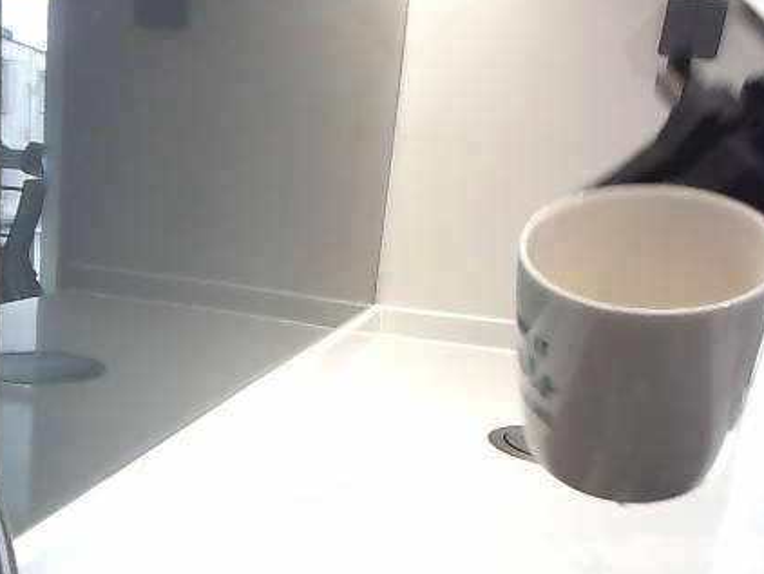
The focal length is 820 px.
### If someone accidentally deleted half the image and the mug vanished, which half went, right or left?
Right

### If air were blown at the mug from the outside inward toward the photo's middle, which way would the mug be pushed, right or left?
Left

